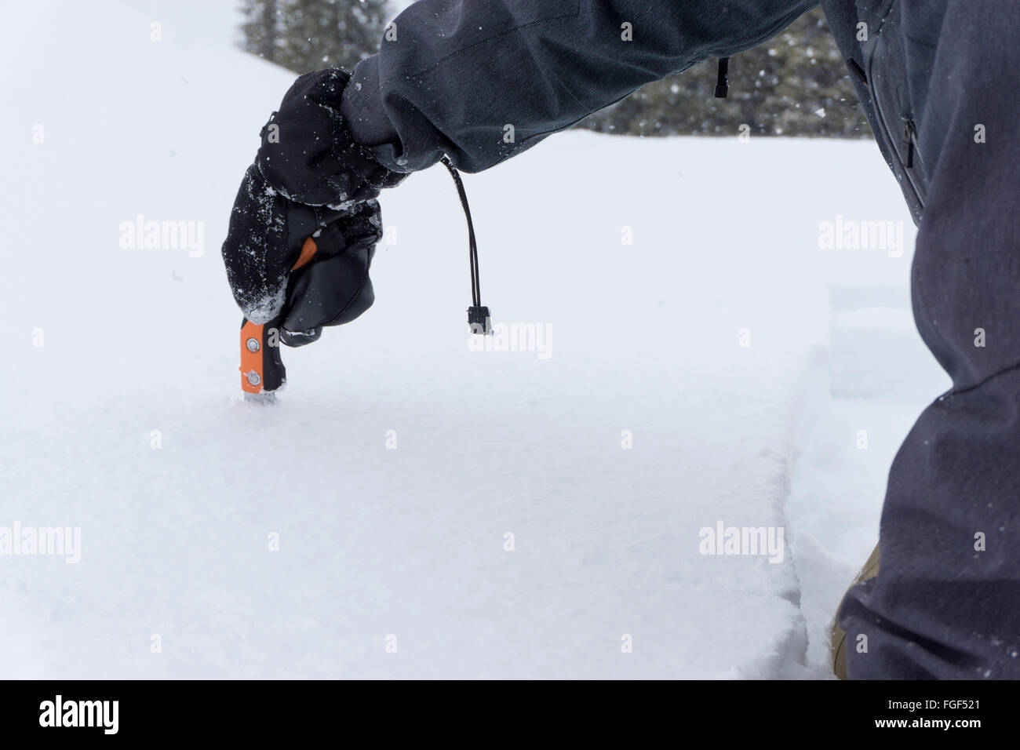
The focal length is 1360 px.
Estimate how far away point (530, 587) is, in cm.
104.0
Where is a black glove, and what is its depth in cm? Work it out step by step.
Location: (302, 208)
Opposite edges: (292, 345), (322, 71)
Span in the image = √((322 − 292)² + (345 − 71)²) = 276 px
Real span ≈ 25.6 cm
Distance from the camera = focal length × real span ÷ span in the image = 1360 × 25.6 ÷ 276 = 126.1 cm
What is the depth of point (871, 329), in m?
1.885
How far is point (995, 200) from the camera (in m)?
0.819
